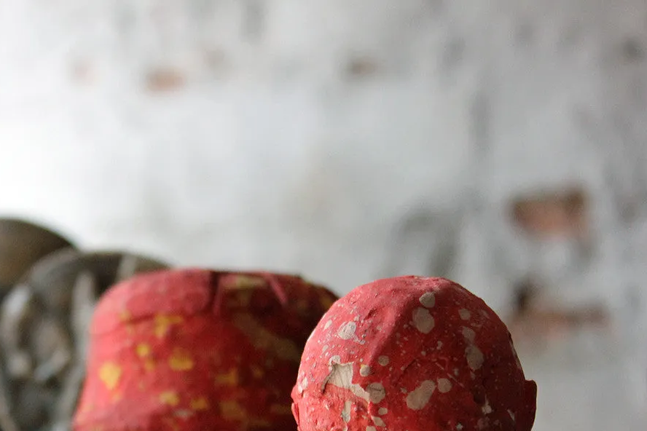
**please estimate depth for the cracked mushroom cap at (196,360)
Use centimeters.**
72.4 cm

